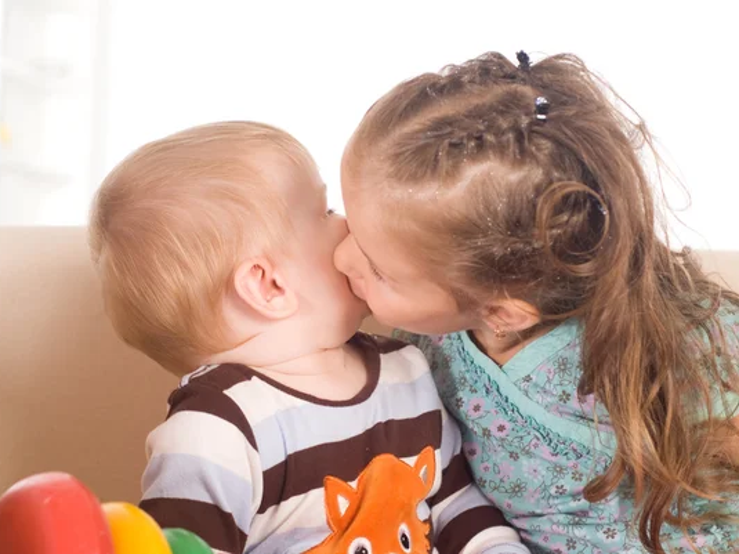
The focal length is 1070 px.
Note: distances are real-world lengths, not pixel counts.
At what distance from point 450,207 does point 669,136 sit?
166cm

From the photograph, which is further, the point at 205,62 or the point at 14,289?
the point at 205,62

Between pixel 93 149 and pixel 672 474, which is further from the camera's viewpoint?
pixel 93 149

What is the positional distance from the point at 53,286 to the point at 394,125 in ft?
1.51

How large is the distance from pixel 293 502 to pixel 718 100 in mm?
1768

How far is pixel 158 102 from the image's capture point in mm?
2702

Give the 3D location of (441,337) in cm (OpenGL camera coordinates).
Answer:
(7, -6, -100)

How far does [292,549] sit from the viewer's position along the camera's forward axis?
0.83 meters

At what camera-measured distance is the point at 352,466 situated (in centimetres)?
86

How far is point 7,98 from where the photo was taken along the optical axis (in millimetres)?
2846

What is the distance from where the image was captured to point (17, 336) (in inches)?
41.5

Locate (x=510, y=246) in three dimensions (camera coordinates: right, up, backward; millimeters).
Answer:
(102, 22, -770)

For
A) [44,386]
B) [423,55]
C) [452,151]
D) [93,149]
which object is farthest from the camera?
[93,149]

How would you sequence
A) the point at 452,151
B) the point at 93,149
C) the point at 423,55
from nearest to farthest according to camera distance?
1. the point at 452,151
2. the point at 423,55
3. the point at 93,149

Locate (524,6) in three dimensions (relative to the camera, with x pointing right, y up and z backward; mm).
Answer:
(342, 599, -2355)

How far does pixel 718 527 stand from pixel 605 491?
13 cm

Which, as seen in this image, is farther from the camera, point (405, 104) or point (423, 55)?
point (423, 55)

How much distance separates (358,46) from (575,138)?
1.78 metres

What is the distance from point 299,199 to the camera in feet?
2.87

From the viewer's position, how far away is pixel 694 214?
7.67ft

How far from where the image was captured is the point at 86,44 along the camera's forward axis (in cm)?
282

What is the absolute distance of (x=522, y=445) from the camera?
93 cm

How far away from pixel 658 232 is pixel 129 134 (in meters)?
2.09
